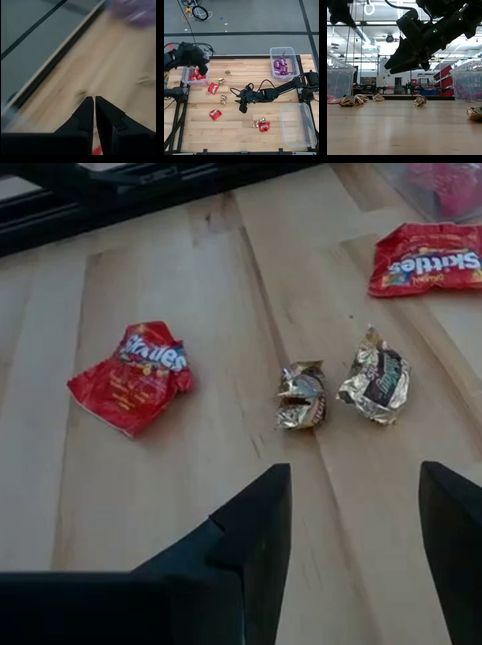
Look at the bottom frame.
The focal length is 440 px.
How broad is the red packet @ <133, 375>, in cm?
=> 6.5 cm
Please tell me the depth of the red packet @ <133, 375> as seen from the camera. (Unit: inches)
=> 10.0 in
